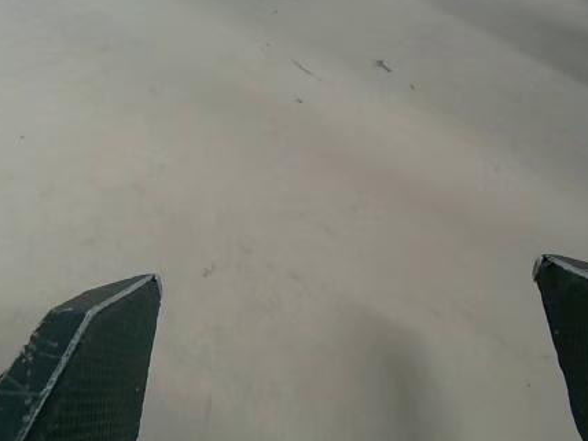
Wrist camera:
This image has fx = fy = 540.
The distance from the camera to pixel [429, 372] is 125 mm.
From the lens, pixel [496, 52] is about 254 mm away.
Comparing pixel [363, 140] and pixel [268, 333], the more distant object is pixel [363, 140].
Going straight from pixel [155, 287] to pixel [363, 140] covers 105 mm.
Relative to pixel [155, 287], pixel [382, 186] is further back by 69 mm.
